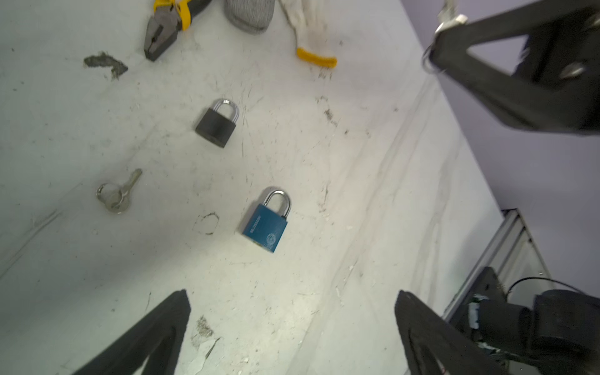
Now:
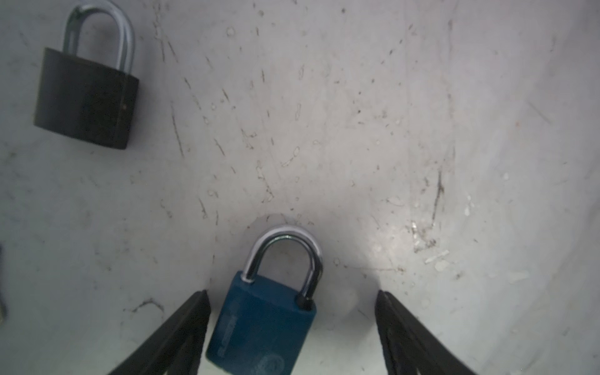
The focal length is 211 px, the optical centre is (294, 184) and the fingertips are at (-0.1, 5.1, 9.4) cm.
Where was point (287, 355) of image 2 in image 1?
[277, 235]
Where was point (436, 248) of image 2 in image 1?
[325, 212]
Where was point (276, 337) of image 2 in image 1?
[274, 227]
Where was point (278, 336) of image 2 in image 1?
[274, 227]
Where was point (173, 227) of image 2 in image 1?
[233, 183]
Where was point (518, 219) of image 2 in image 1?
[348, 207]
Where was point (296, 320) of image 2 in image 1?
[282, 220]
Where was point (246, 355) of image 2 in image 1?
[262, 232]
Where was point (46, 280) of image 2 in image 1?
[162, 193]
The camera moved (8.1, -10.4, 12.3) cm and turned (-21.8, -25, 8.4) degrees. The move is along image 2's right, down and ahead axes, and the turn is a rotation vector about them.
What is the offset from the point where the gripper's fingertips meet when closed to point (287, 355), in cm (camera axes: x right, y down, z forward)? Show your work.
Same point in image 1: (277, 235)
Lens distortion: small
Corrected for the turn = (277, 235) rotated by (21.8, 25, -8.4) degrees = (375, 148)
Shift in y = 148 - 355 = -207 px
Pixels from centre = 148 - 184 = -36 px
Depth = (focal length * move down - pixels from centre * move ahead) / shift = (211 * (-10.4) - (-36) * 12.3) / (-207) = (-2194.4 - (-442.8)) / (-207) = -1751.6 / (-207) = 8.5 cm
Right of the camera: about -0.3 cm
Down from the camera: about 6.4 cm
From the fingertips = (right, down, depth) - fingertips = (-0.3, 6.4, 8.5) - (-0.1, 5.1, 9.4) = (-0.2, 1.3, -0.9) cm
If I closed now, would that point be between the fingertips? yes
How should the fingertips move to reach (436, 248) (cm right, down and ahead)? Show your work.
Same point in image 1: (325, 212)
Lens distortion: small
Corrected for the turn = (325, 212) rotated by (21.8, 25, -8.4) degrees = (435, 113)
Shift in y = 113 - 248 = -135 px
Pixels from centre = 113 - 184 = -71 px
Depth = (focal length * move down - pixels from centre * move ahead) / shift = (211 * (-10.4) - (-71) * 12.3) / (-135) = (-2194.4 - (-873.3)) / (-135) = -1321.1 / (-135) = 9.8 cm
Right of the camera: about 6.6 cm
Down from the camera: about 2.8 cm
From the fingertips = (right, down, depth) - fingertips = (6.6, 2.8, 9.8) - (-0.1, 5.1, 9.4) = (6.7, -2.3, 0.4) cm
If I closed now, would that point be between the fingertips? no
